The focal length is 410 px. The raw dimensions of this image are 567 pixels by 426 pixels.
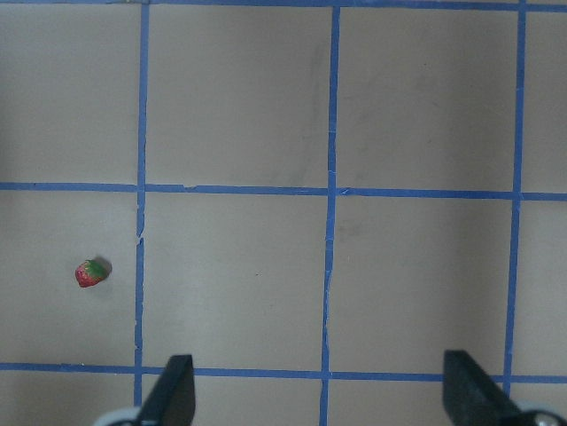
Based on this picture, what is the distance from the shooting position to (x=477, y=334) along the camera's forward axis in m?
0.532

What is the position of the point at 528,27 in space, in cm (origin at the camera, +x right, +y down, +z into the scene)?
(31.1, -23.9, 51.9)

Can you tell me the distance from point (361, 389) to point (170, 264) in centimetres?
29.6

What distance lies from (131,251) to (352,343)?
0.310 metres

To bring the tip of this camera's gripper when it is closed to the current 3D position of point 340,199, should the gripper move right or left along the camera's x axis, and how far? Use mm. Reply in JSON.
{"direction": "right", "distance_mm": 60}

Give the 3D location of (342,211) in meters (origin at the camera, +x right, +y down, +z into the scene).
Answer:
(0.075, -0.004, 0.529)

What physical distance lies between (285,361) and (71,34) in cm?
50.4

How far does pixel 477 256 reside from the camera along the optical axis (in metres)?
0.530

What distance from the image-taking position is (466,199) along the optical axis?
528 mm

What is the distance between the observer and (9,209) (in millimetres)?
532

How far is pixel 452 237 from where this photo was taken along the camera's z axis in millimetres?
529

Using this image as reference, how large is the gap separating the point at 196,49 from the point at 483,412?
1.693 ft

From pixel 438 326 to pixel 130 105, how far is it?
48.9cm

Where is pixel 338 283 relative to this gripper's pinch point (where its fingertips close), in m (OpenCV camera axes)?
(0.058, 0.031, 0.371)

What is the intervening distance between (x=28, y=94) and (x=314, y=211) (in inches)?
15.69

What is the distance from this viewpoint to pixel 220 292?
533 millimetres

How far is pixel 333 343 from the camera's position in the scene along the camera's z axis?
53.4 cm

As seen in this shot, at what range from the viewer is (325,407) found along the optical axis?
1.758 ft

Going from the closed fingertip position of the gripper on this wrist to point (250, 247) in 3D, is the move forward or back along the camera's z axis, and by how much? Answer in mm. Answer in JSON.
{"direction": "forward", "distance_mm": 371}

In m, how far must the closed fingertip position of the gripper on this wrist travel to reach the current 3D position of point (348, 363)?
0.404

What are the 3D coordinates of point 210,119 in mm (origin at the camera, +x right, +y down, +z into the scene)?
(-95, -122, 527)

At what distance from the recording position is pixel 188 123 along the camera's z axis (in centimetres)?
52.7
